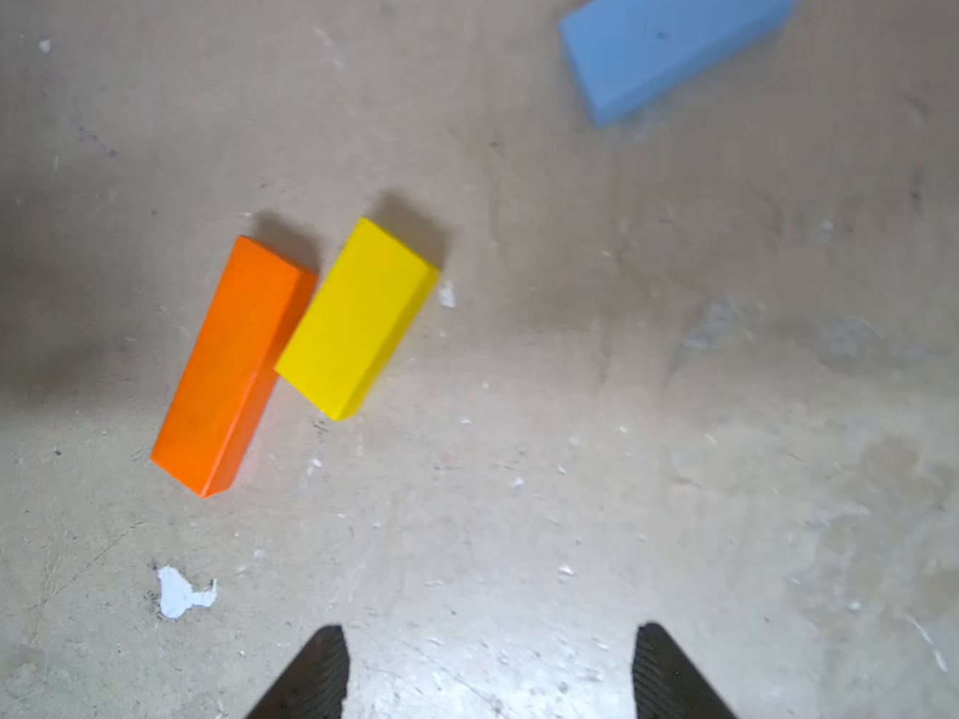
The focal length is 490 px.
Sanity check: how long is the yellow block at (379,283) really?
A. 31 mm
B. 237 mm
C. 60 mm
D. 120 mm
C
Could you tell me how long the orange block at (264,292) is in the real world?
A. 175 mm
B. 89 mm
B
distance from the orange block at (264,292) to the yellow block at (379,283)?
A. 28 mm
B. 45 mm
B
